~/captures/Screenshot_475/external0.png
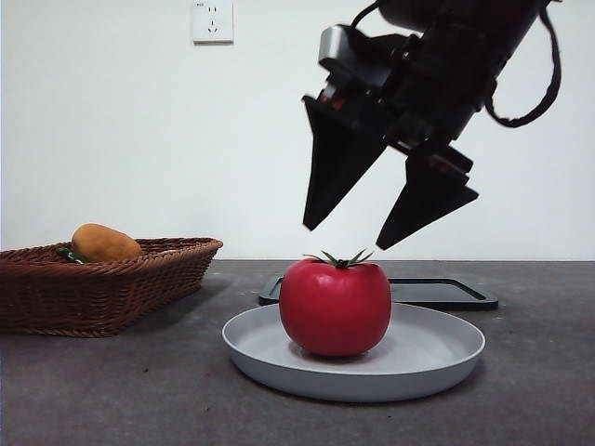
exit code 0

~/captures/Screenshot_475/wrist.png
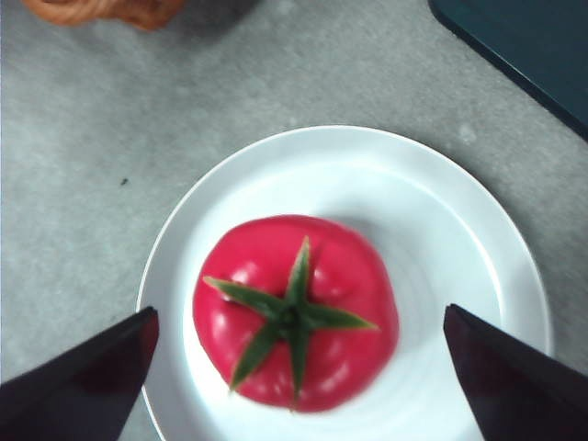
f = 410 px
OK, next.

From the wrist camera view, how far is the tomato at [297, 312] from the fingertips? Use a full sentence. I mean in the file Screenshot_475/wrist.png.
From the fingertips, the distance to the tomato at [297, 312] comes to 20 mm.
